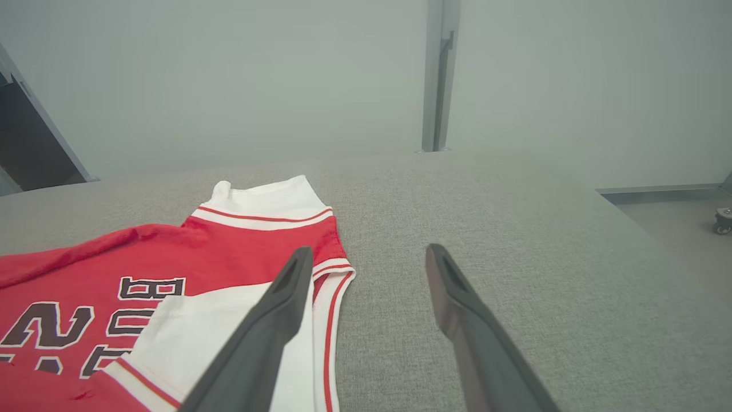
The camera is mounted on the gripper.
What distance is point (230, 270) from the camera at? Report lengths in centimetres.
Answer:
25.2 cm
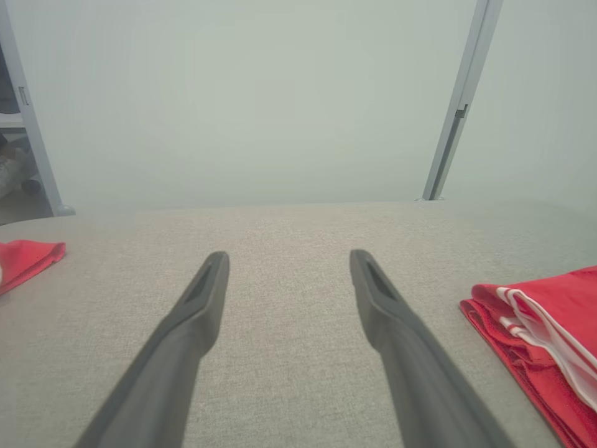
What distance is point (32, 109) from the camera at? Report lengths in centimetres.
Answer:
62.7 cm
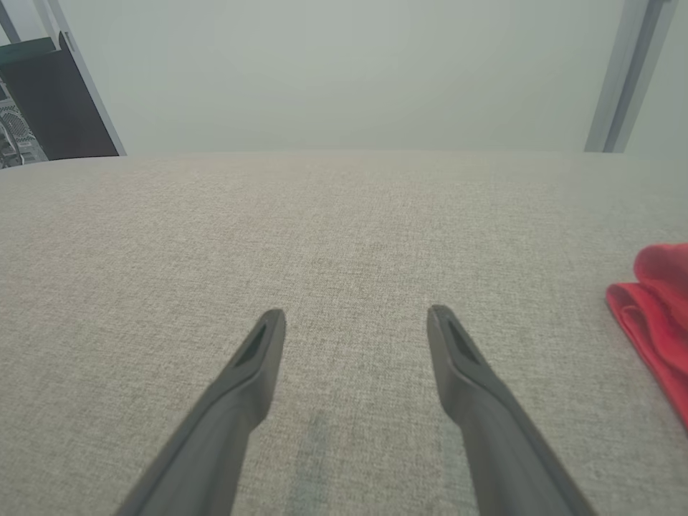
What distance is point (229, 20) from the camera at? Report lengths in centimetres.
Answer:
64.6 cm
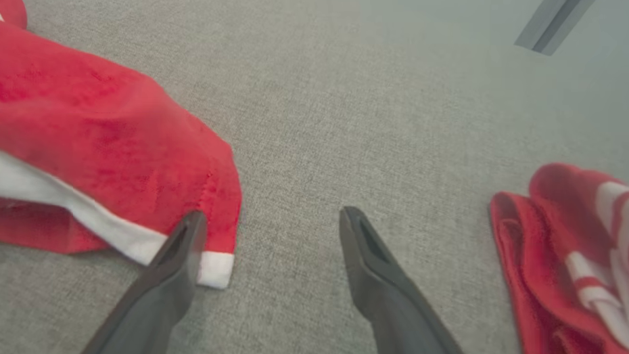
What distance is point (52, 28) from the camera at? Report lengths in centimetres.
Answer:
17.1 cm
